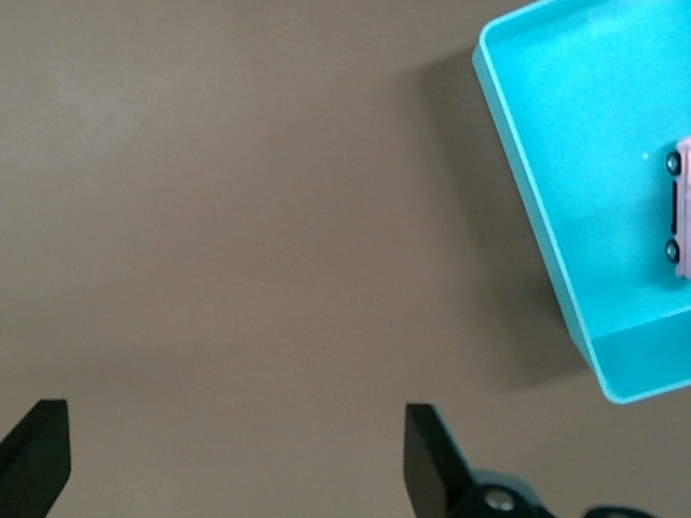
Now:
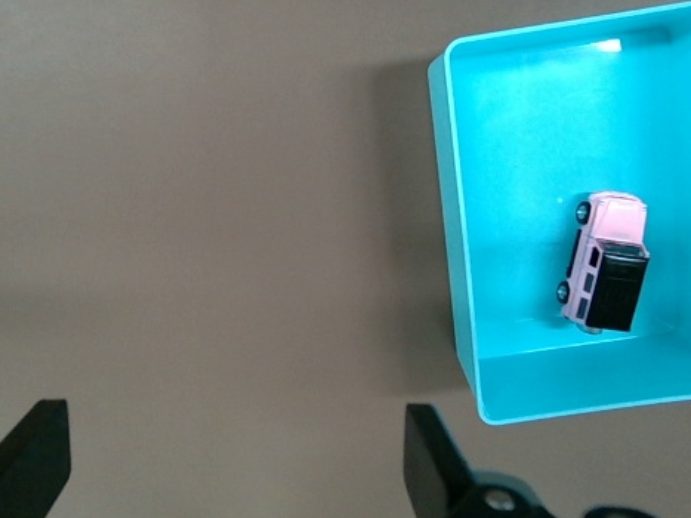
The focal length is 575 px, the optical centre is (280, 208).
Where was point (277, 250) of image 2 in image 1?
[363, 266]
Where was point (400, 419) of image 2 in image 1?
[526, 414]
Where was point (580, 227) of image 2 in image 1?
[675, 179]
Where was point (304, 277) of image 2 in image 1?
[394, 287]
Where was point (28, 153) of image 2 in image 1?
[118, 222]
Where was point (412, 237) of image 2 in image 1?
[495, 226]
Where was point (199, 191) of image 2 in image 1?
[276, 225]
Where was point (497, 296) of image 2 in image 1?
[601, 269]
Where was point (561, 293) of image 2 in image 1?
[671, 252]
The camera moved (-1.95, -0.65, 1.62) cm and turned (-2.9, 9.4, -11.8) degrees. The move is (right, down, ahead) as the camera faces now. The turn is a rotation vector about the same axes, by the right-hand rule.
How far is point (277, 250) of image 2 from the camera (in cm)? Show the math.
Match in image 1: (363, 266)
Lens distortion: small
Without the rotation = (363, 266) rotated by (2.9, -9.4, 11.8) degrees = (258, 242)
Parallax in x = 258 - 277 = -19 px
Pixels from centre = 258 - 280 = -22 px
Depth = (focal length × move right - pixels from centre × move ahead) / parallax = (575 × (-1.95) - (-22) × 1.62) / (-19) = (-1121.25 - (-35.64)) / (-19) = -1085.61 / (-19) = 57.1 cm
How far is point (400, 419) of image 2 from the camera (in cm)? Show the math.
Match in image 1: (526, 414)
Lens distortion: small
Without the rotation = (526, 414) rotated by (2.9, -9.4, 11.8) degrees = (378, 406)
Parallax in x = 378 - 400 = -22 px
Pixels from centre = 378 - 280 = 98 px
Depth = (focal length × move right - pixels from centre × move ahead) / parallax = (575 × (-1.95) - 98 × 1.62) / (-22) = (-1121.25 - 158.76) / (-22) = -1280.01 / (-22) = 58.2 cm
